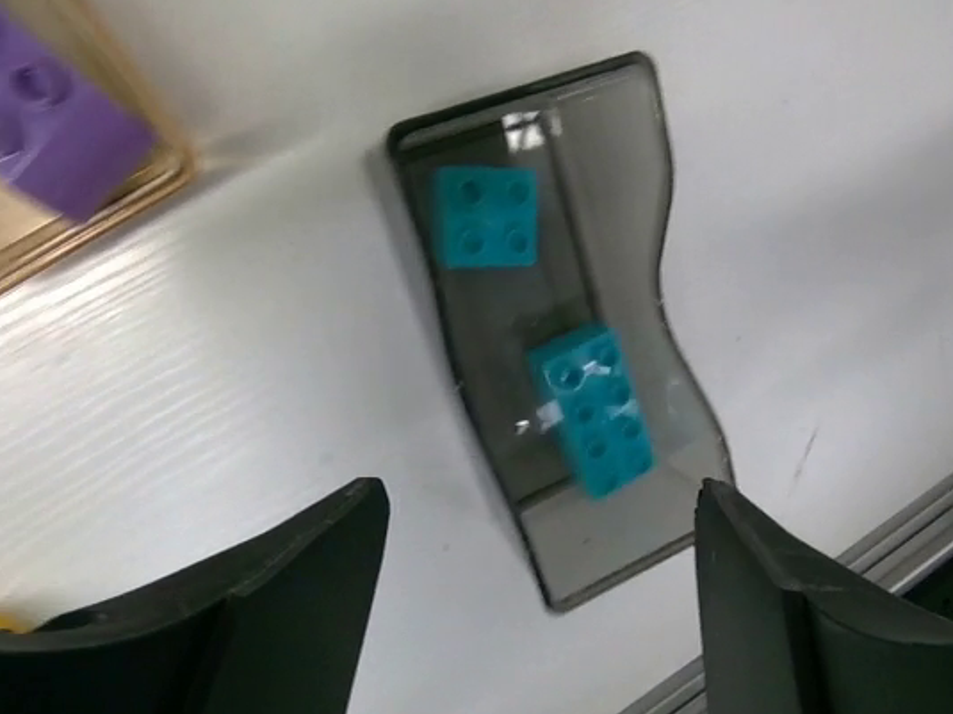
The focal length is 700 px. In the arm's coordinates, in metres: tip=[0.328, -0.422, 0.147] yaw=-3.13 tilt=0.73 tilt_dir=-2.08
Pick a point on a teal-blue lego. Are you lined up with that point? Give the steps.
Teal-blue lego: pixel (485, 225)
Spot straight below the gripper: (399, 384)
Error right in the picture ≈ 0.026 m
Error up in the picture ≈ 0.057 m
Picture right, in the arm's axes = (cos(yaw), sin(yaw)) = (cos(-3.13), sin(-3.13)) = (-1.000, -0.012)
Picture up, in the arm's axes = (-sin(yaw), cos(yaw)) = (0.012, -1.000)
Move = error right × picture right + error up × picture up = 0.026 × (-1.000, -0.012) + 0.057 × (0.012, -1.000) = (-0.025, -0.057) m
Target = tip + move = (0.328, -0.422) + (-0.025, -0.057) = (0.303, -0.479) m
Length of the move = √((-0.025)² + (-0.057)²) = 0.062 m
Lined up (within 0.02 m)? 0.062 ≥ 0.02, so no
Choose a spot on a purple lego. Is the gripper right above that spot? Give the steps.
Purple lego: pixel (61, 145)
Spot straight below the gripper: (399, 384)
Error right in the picture ≈ -0.088 m
Error up in the picture ≈ 0.075 m
Picture right, in the arm's axes = (cos(yaw), sin(yaw)) = (cos(-3.13), sin(-3.13)) = (-1.000, -0.012)
Picture up, in the arm's axes = (-sin(yaw), cos(yaw)) = (0.012, -1.000)
Move = error right × picture right + error up × picture up = -0.088 × (-1.000, -0.012) + 0.075 × (0.012, -1.000) = (0.089, -0.074) m
Target = tip + move = (0.328, -0.422) + (0.089, -0.074) = (0.417, -0.496) m
Length of the move = √(0.089² + (-0.074)²) = 0.116 m
Lined up (within 0.02 m)? 0.116 ≥ 0.02, so no
